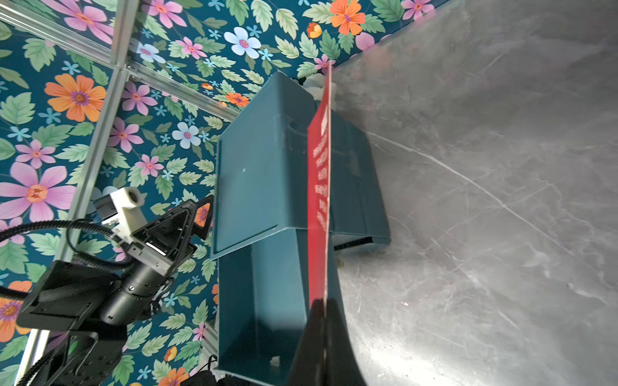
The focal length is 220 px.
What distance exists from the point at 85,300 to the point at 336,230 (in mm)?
344

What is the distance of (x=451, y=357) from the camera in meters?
0.283

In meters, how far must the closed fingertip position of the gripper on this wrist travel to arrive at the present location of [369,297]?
0.322

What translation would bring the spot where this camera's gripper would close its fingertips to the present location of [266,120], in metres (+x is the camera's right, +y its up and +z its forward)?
(-0.066, 0.135, 0.189)

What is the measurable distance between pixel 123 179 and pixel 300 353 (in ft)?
2.776

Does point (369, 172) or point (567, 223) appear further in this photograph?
point (369, 172)

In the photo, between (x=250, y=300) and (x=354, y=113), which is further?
(x=354, y=113)

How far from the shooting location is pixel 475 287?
0.921 feet

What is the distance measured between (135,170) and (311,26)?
665 millimetres

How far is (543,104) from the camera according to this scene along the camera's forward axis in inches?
10.60

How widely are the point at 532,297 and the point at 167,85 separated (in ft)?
3.318

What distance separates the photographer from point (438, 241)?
32.0 centimetres

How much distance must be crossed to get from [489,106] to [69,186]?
962 millimetres

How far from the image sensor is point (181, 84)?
2.508 feet

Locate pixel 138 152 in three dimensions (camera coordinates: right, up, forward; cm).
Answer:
(-57.0, 10.9, 69.4)

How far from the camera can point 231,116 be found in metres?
0.901

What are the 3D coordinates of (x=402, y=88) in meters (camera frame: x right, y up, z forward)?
(0.166, 0.180, 0.414)

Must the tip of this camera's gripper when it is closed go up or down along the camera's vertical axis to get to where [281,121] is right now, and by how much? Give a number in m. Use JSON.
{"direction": "up", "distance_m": 0.128}

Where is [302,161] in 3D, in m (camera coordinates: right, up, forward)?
(-0.016, 0.032, 0.261)

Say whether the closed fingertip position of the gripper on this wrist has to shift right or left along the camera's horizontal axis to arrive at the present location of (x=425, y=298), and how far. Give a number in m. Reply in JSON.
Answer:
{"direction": "right", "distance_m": 0.160}

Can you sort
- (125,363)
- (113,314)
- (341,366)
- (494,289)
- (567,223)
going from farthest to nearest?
(125,363) → (113,314) → (494,289) → (567,223) → (341,366)

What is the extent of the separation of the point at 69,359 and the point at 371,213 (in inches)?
17.74

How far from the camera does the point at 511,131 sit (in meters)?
0.286

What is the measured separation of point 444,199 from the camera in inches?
12.79

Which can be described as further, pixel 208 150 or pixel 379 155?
pixel 208 150

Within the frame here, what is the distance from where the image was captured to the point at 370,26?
45.9cm

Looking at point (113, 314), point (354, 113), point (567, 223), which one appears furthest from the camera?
point (354, 113)
